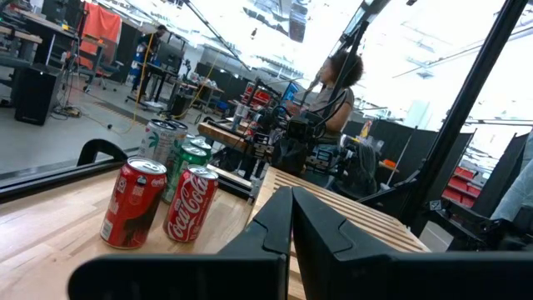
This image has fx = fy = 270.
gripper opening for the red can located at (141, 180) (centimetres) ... 6.3
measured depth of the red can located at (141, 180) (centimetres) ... 37.8
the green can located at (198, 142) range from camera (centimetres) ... 60.9
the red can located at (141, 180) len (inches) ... 5.3
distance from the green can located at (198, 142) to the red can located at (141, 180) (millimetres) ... 239
